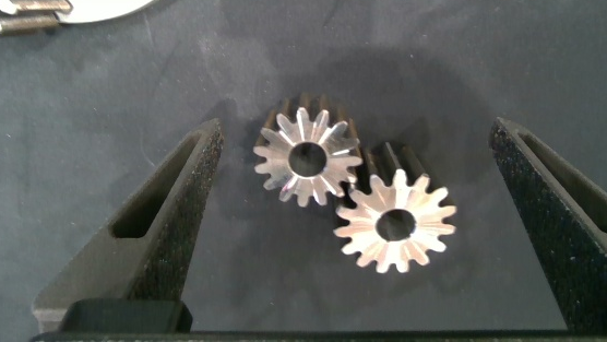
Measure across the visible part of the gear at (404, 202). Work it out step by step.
Real span ≈ 4.4 cm
Edge pixels: (375, 260), (422, 169)
Apparent span = √((422 − 375)² + (260 − 169)²) = 102 px
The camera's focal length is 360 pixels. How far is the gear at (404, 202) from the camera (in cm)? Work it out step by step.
Distance = focal length × real span ÷ apparent span = 360 × 4.4 ÷ 102 = 15.5 cm
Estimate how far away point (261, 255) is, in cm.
18.7
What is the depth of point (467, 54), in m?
0.15
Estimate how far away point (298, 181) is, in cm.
14.3
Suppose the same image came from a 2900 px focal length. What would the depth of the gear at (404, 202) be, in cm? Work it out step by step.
Distance = focal length × real span ÷ apparent span = 2900 × 4.4 ÷ 102 = 125.1 cm
